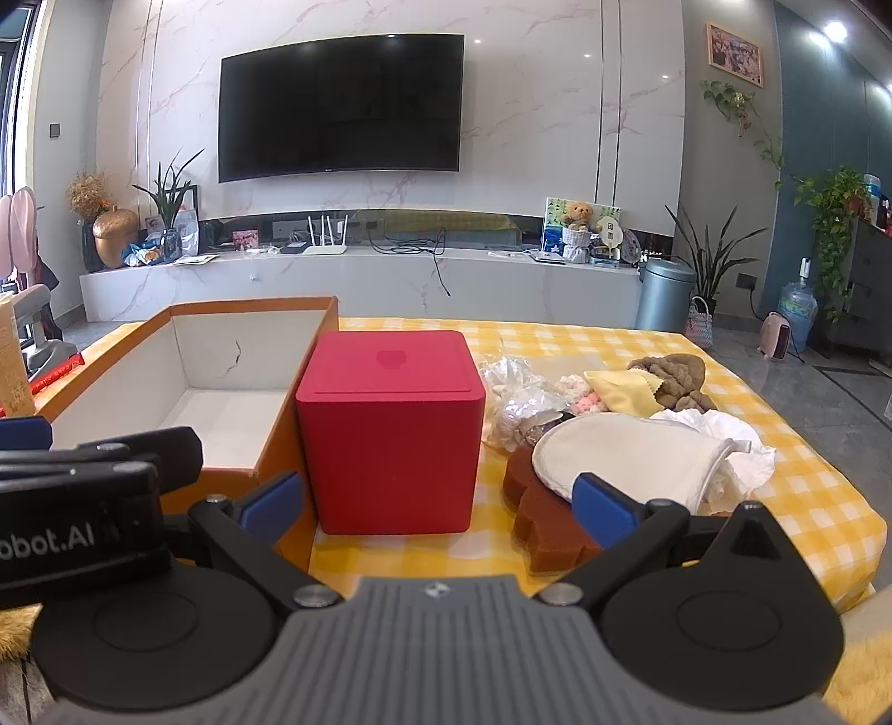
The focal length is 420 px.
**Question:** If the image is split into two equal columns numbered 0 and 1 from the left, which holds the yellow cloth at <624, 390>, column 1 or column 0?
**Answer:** Column 1

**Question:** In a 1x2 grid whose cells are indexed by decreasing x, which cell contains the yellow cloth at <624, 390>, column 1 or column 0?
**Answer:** Column 0

